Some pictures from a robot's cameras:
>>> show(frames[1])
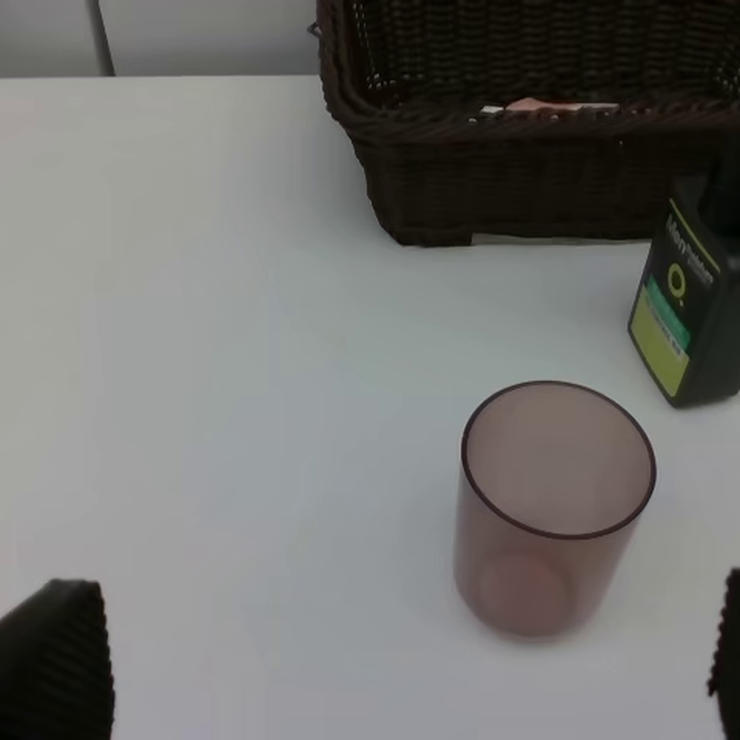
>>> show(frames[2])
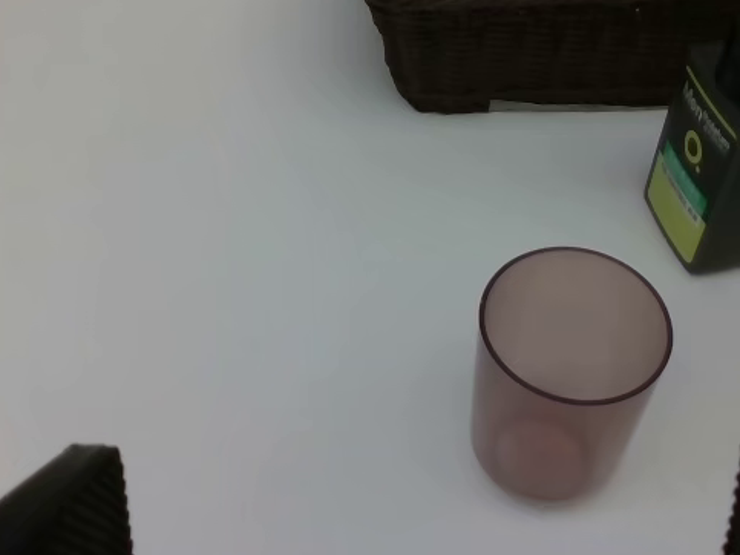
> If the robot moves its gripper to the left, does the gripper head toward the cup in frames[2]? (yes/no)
No
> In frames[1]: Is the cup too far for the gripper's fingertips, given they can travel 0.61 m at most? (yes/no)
No
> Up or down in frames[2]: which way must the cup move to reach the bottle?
up
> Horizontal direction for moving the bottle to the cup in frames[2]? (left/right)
left
